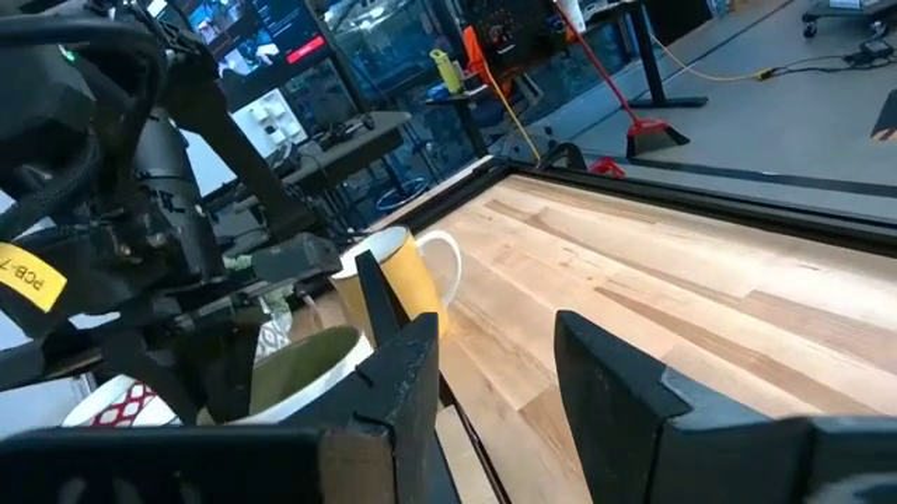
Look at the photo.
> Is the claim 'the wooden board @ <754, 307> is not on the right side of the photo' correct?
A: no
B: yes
A
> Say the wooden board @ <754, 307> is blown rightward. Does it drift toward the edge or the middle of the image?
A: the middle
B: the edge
B
